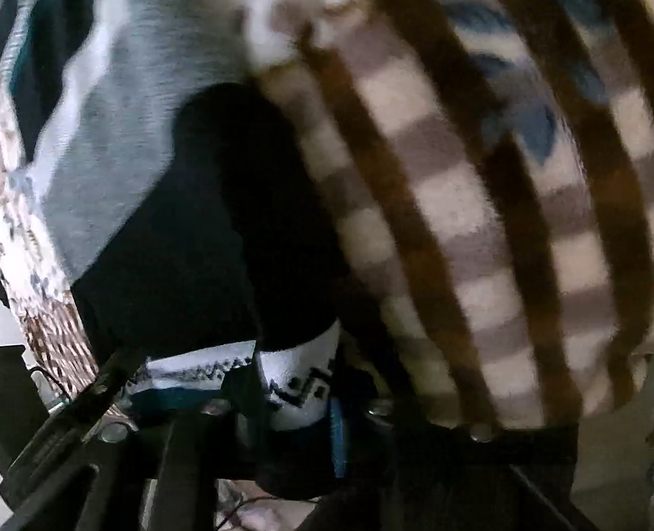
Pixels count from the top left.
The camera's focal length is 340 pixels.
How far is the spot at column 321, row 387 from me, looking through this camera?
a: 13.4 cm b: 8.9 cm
b
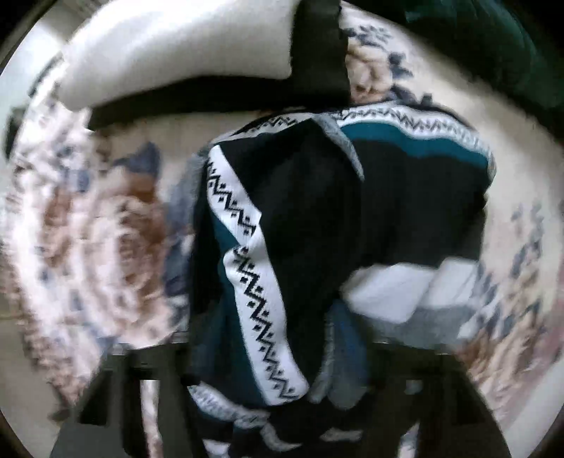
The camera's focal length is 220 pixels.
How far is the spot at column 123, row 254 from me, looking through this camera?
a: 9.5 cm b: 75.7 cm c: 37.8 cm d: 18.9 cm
d
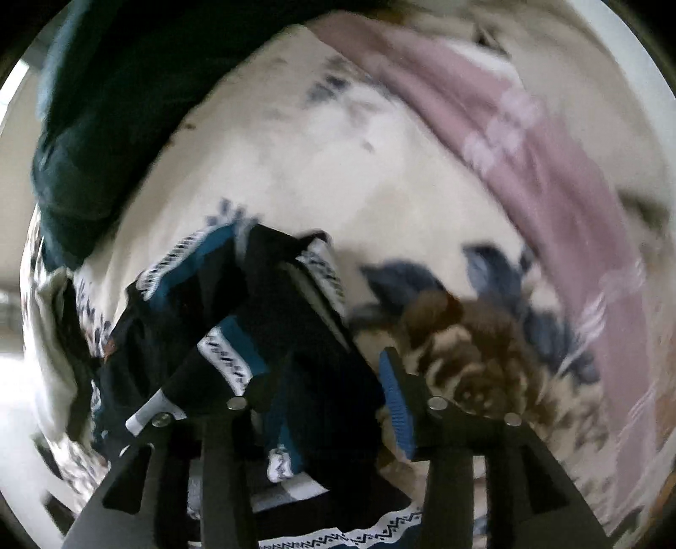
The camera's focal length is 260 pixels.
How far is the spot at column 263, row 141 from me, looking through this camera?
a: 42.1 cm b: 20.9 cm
b
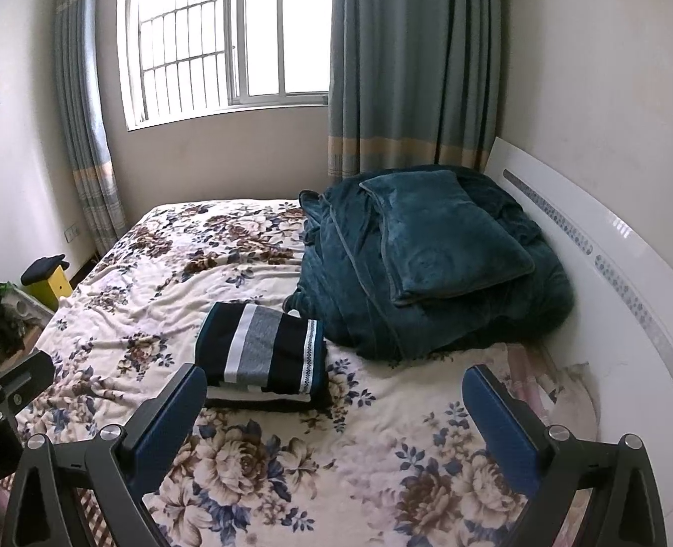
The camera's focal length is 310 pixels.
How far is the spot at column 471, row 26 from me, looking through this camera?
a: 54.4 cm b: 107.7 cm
b
